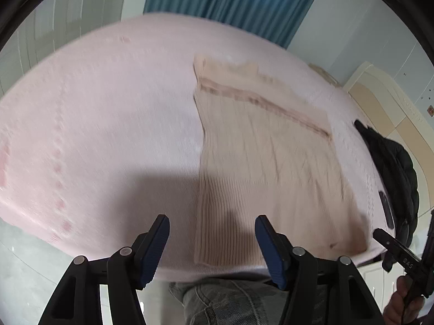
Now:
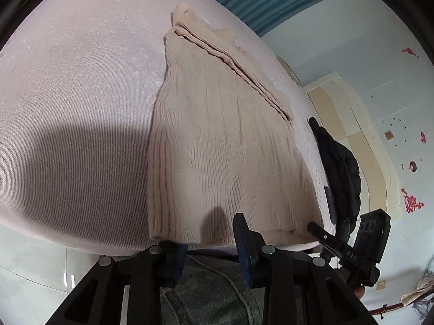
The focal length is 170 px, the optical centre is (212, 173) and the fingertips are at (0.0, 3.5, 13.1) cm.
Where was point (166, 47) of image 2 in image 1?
[197, 107]
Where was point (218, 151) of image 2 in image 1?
[258, 193]
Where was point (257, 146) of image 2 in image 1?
[294, 176]
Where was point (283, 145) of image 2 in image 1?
[322, 166]
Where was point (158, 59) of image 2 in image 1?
[194, 123]
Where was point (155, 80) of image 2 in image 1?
[195, 147]
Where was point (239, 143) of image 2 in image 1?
[277, 179]
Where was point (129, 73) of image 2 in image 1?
[173, 147]
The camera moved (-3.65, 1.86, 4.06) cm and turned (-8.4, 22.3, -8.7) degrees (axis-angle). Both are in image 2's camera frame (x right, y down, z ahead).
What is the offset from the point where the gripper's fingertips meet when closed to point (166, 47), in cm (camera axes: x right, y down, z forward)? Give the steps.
In image 1: (197, 107)
Lens distortion: too large to triangulate
Depth ~ 17.3 cm
Right of the camera ~ -6.1 cm
Down from the camera ~ -16.5 cm
From the fingertips = (right, down, depth) - fingertips = (-6.1, -16.5, 17.3) - (0.0, 3.5, 13.1) = (-6.1, -20.0, 4.2) cm
Between the fingers? no
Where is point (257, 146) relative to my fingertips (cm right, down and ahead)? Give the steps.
In image 1: (294, 176)
Lens distortion: too large to triangulate
Depth ~ 21.7 cm
Right of the camera ~ 5.9 cm
Down from the camera ~ -3.5 cm
From the fingertips = (right, down, depth) - fingertips = (5.9, -3.5, 21.7) - (0.0, 3.5, 13.1) = (5.9, -7.0, 8.6) cm
Between the fingers? no
